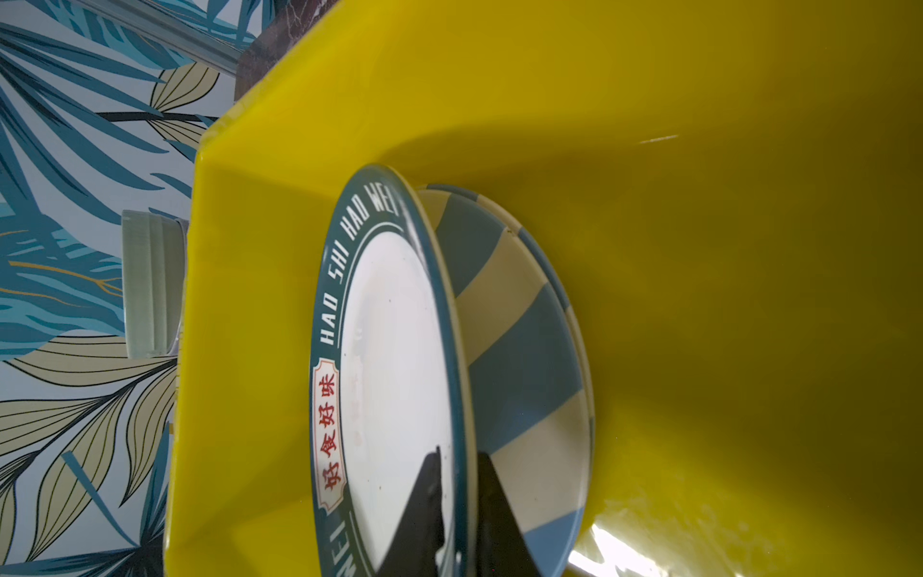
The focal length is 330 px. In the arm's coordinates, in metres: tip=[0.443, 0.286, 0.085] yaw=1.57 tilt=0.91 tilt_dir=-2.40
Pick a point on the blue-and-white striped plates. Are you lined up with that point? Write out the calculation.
Blue-and-white striped plates: pixel (519, 359)
Spot straight below the gripper: (526, 431)
Error right in the image: about -0.001 m
Error up in the image: about 0.027 m
Image right, in the arm's axes = (cos(yaw), sin(yaw)) = (cos(1.57), sin(1.57)) = (0.001, 1.000)
Image up, in the arm's axes = (-sin(yaw), cos(yaw)) = (-1.000, 0.001)
Move = error right * image right + error up * image up = -0.001 * (0.001, 1.000) + 0.027 * (-1.000, 0.001) = (-0.027, -0.001) m
Goal = tip + move = (0.443, 0.286) + (-0.027, -0.001) = (0.416, 0.285) m
Length of the move = sqrt((-0.027)^2 + (-0.001)^2) = 0.027 m
Lined up (within 0.02 m)? 0.027 >= 0.02, so no
